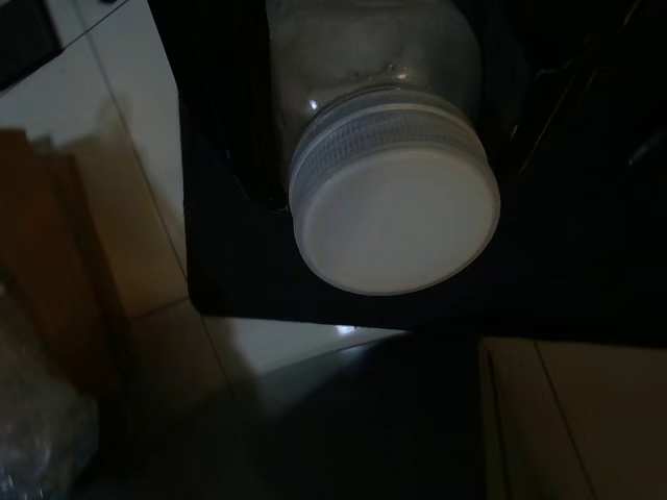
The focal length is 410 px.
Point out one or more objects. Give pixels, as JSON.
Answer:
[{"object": "clear glass jar", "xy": [396, 219]}]

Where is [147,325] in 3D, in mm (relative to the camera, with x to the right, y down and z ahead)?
(-409, 146, 903)

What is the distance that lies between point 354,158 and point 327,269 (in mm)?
22

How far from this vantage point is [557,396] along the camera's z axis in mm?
691

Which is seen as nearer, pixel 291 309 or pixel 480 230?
pixel 480 230

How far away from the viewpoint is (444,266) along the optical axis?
2.94 inches

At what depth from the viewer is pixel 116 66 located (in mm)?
851

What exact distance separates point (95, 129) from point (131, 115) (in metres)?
0.102

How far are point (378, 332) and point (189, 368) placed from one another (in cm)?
42.8

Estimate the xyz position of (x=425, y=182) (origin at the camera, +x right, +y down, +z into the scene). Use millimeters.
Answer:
(14, -12, 63)

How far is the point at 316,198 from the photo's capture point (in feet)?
0.210

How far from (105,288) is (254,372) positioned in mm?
376

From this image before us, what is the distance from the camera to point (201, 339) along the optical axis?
0.869 meters

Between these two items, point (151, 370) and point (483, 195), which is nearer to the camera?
point (483, 195)

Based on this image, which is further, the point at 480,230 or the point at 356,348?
the point at 356,348

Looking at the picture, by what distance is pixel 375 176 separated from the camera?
6.1 cm

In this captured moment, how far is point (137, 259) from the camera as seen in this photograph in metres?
0.891

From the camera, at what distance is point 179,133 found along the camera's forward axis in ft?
2.724
